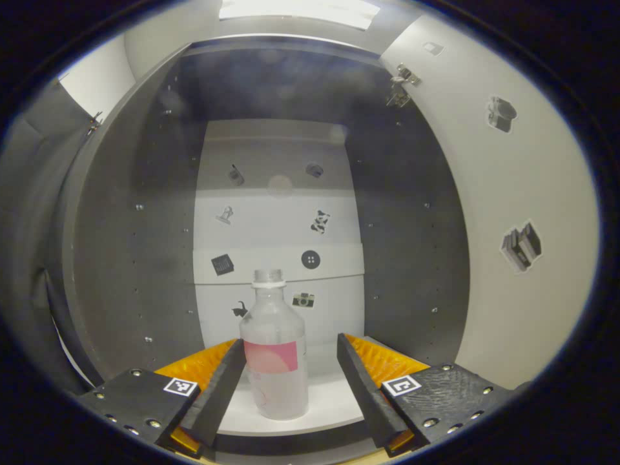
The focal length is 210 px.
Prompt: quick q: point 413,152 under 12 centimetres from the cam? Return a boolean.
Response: False

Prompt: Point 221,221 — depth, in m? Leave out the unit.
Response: 0.410

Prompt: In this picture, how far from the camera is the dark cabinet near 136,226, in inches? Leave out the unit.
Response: 6.5

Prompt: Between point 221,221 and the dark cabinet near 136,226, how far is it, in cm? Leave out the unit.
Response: 24.5

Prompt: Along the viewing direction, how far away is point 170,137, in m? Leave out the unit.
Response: 0.229

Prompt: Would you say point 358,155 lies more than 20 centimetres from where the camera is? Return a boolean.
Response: True

